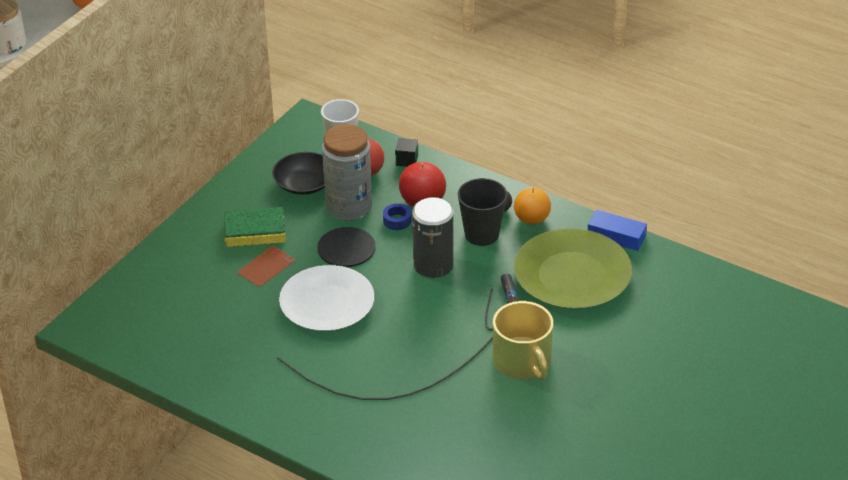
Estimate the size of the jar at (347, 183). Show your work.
Physical size ≈ 16.5 cm
Edge pixels: (344, 124), (349, 220)
Size in the image = √((349 - 344)² + (220 - 124)²) = 96 px
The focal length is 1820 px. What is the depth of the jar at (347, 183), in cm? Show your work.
Depth = focal length · physical size / size in the image = 1820 · 16.5 / 96 = 312.8 cm
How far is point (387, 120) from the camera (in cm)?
433.2
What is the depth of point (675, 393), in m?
2.762
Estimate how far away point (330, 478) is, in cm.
264.3
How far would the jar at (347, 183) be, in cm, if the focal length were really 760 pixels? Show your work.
Depth = focal length · physical size / size in the image = 760 · 16.5 / 96 = 130.6 cm
